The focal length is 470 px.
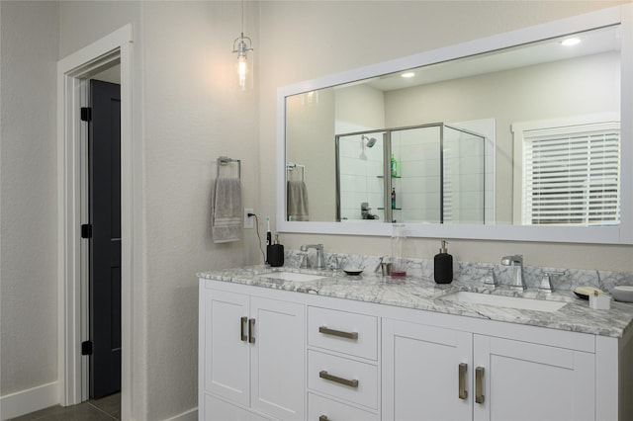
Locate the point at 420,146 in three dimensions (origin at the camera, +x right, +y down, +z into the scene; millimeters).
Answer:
(511, -312, 2307)

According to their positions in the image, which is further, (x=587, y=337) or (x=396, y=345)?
(x=396, y=345)

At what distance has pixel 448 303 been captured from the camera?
1655 mm

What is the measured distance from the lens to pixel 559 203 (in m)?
1.91

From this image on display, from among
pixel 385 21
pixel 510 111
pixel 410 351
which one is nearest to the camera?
pixel 410 351

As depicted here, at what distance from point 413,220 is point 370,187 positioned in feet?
1.01

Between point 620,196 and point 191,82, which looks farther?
point 191,82

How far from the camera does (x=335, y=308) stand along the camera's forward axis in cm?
190

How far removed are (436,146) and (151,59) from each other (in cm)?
151

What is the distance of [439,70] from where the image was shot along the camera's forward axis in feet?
7.38

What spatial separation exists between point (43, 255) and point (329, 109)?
200 cm

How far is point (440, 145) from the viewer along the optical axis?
2.24 meters

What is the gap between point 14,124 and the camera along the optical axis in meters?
2.81

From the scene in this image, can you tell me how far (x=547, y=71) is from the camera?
194 centimetres

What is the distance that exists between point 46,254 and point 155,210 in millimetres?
1047

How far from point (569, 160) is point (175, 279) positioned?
1.98 m

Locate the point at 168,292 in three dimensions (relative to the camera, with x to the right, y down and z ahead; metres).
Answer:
(-0.79, 0.44, 2.51)

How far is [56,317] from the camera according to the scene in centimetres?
300

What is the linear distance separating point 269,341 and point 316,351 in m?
0.28

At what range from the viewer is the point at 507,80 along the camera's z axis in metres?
2.04

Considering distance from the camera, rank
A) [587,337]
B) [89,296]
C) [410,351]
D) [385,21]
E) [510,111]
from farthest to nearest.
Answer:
[89,296] → [385,21] → [510,111] → [410,351] → [587,337]

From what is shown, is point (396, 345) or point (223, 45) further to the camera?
point (223, 45)

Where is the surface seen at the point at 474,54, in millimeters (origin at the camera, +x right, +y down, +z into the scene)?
(717, -708, 2141)
